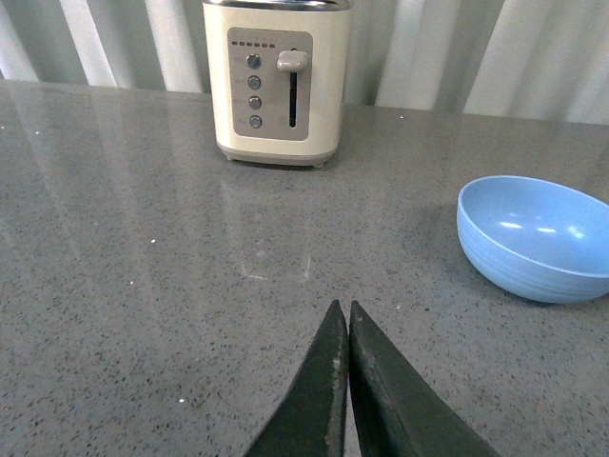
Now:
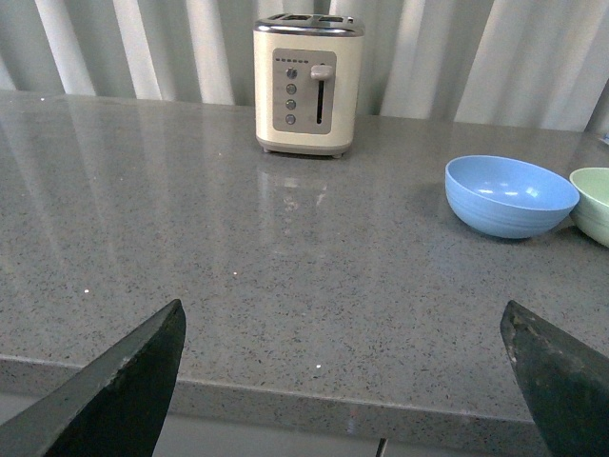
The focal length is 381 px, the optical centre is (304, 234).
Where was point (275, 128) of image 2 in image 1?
[237, 132]
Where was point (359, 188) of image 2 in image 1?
[343, 215]
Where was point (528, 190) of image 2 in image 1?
[571, 227]
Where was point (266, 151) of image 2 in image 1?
[230, 160]
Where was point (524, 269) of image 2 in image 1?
[569, 356]
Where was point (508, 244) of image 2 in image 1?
[542, 307]
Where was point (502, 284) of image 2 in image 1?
[540, 385]
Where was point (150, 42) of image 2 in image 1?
[97, 15]
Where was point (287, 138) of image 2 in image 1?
[253, 145]
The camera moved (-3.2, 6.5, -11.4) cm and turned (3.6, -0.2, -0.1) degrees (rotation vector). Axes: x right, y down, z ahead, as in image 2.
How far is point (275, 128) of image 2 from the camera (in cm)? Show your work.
Match in image 1: (237, 132)
Lens distortion: small
With the camera's turn undone = (237, 132) rotated by (-3.6, 0.2, 0.1) degrees = (239, 157)
Disparity in x = 239 - 275 = -36 px
Pixels from centre = 239 - 304 = -65 px
Depth = (focal length · move right - pixels from centre · move ahead) / disparity = (381 · (-3.2) - (-65) · (-11.4)) / (-36) = (-1219.2 - 741) / (-36) = -1960.2 / (-36) = 54.5 cm
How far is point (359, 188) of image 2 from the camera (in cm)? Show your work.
Match in image 1: (343, 215)
Lens distortion: small
With the camera's turn undone = (343, 215) rotated by (-3.6, 0.2, 0.1) degrees = (344, 239)
Disparity in y = 239 - 188 = 51 px
Pixels from centre = 239 - 234 = 5 px
Depth = (focal length · move down - pixels from centre · move ahead) / disparity = (381 · 6.5 - 5 · (-11.4)) / 51 = (2476.5 - (-57)) / 51 = 2533.5 / 51 = 49.7 cm
